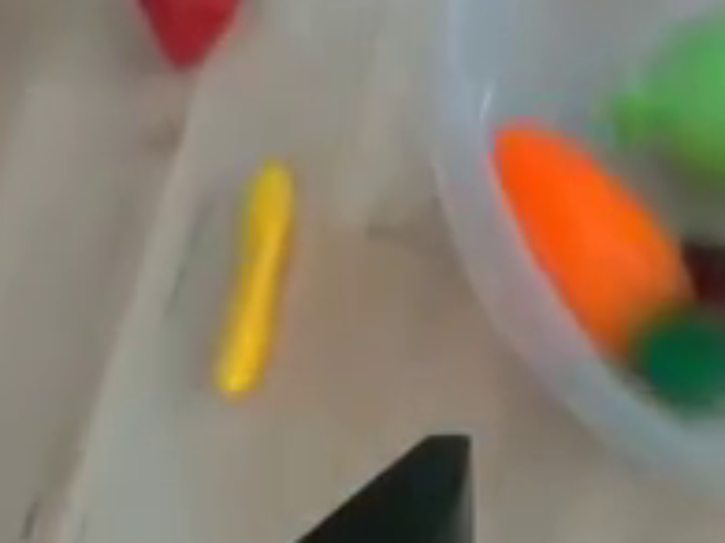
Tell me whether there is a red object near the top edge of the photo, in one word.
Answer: Yes
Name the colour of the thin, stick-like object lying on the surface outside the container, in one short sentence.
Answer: The thin object is yellow.
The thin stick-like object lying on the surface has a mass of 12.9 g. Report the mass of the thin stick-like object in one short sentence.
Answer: Its mass is 12.9 g.
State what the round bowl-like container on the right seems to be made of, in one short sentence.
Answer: It seems to be made of translucent plastic.
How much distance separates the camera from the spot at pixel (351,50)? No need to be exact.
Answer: The spot at pixel (351,50) has a depth from the camera of 37 cm.
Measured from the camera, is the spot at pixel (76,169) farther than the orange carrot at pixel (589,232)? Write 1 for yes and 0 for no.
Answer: 1
